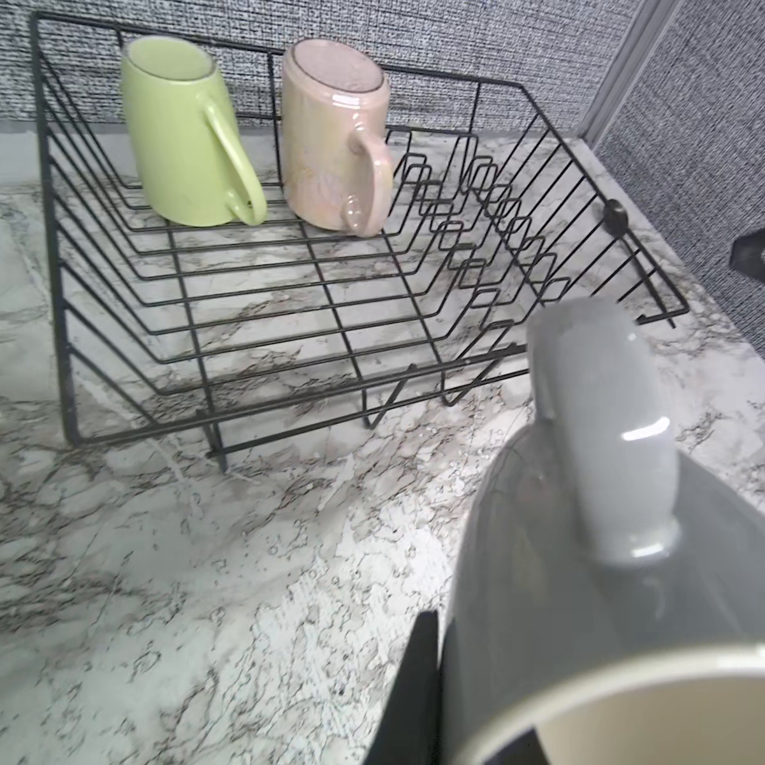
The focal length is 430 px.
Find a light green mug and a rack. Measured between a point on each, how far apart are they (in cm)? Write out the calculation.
Light green mug: at (194, 168), depth ≈ 32.7 cm
Rack: at (262, 333), depth ≈ 35.9 cm
Offset in the image plane ≈ 12.1 cm
Depth offset = 35.9 - 32.7 = 3.2 cm
Total distance = √(offset in the image plane² + depth offset²) = √(12.1² + 3.2²) = 12.5 cm
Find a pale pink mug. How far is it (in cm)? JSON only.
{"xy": [335, 86], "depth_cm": 32.2}
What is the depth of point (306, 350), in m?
0.365
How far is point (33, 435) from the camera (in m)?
0.273
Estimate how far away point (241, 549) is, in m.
0.281
